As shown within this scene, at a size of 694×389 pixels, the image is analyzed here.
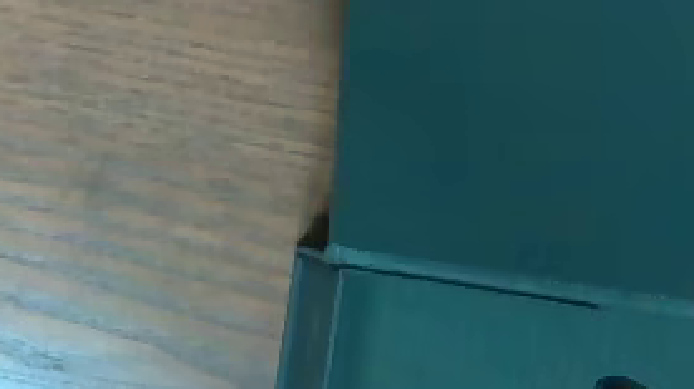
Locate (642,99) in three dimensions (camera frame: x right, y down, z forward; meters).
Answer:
(0.097, -0.033, 0.296)

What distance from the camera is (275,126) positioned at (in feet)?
1.046

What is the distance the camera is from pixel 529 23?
0.986ft

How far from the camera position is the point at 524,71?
28.9 centimetres

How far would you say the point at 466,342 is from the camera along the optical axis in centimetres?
33.0

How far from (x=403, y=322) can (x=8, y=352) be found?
0.498 ft

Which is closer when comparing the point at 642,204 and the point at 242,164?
the point at 642,204

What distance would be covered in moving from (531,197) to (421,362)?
0.093 meters

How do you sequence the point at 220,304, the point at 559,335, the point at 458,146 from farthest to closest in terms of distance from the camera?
1. the point at 559,335
2. the point at 220,304
3. the point at 458,146

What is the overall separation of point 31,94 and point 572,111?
197 millimetres

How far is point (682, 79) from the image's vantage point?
305 millimetres

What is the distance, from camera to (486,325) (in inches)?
13.04

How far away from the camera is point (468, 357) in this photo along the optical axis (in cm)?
33.0

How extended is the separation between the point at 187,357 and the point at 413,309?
88 mm

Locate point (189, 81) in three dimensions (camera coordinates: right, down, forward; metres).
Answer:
(-0.062, -0.044, 0.313)

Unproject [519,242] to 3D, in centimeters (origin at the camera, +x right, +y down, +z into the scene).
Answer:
(4.9, 1.4, 25.6)

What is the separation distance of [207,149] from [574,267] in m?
0.138

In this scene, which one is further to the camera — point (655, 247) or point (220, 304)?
point (220, 304)

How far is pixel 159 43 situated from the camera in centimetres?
31.2

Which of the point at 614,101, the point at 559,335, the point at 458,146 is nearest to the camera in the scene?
the point at 458,146

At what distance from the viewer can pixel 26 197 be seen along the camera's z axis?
0.992ft

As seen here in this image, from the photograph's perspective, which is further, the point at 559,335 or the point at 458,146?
the point at 559,335

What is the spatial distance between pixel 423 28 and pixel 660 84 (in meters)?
0.083
